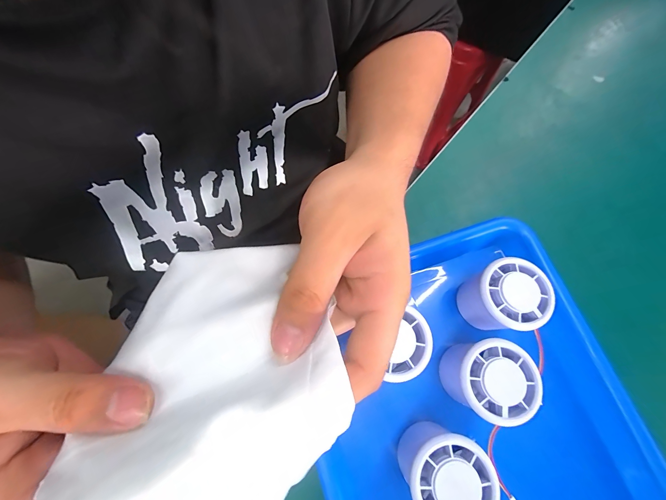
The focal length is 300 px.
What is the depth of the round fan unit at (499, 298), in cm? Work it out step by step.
Opposite edges: (456, 297), (555, 297)
Real span ≈ 8.5 cm
Span in pixels = 555 - 456 = 99 px
Depth = focal length × real span / span in pixels = 300 × 8.5 / 99 = 25.8 cm
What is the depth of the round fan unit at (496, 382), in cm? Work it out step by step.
Opposite edges: (441, 382), (542, 382)
Real span ≈ 8.0 cm
Span in pixels = 542 - 441 = 101 px
Depth = focal length × real span / span in pixels = 300 × 8.0 / 101 = 23.8 cm
